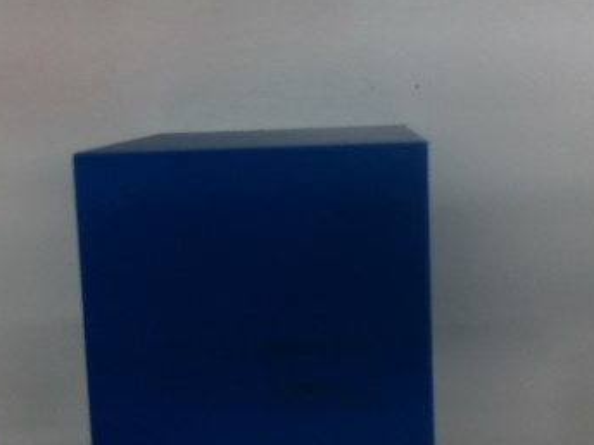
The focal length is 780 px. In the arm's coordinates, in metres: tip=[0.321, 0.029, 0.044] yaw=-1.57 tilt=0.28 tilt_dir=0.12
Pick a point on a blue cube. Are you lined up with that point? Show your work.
Blue cube: at (254, 307)
Spot straight below the gripper: (321, 404)
Offset right in the image ≈ -0.009 m
Offset up in the image ≈ 0.017 m
Image right, in the arm's axes = (cos(yaw), sin(yaw)) = (cos(-1.57), sin(-1.57)) = (0.001, -1.000)
Image up, in the arm's axes = (-sin(yaw), cos(yaw)) = (1.000, 0.001)
Move = offset right * image right + offset up * image up = -0.009 * (0.001, -1.000) + 0.017 * (1.000, 0.001) = (0.017, 0.009) m
New position = tip + move = (0.321, 0.029) + (0.017, 0.009) = (0.338, 0.038) m
Distance to move = sqrt(0.017^2 + 0.009^2) = 0.019 m
Lined up (within 0.02 m)? 0.019 < 0.02, so yes
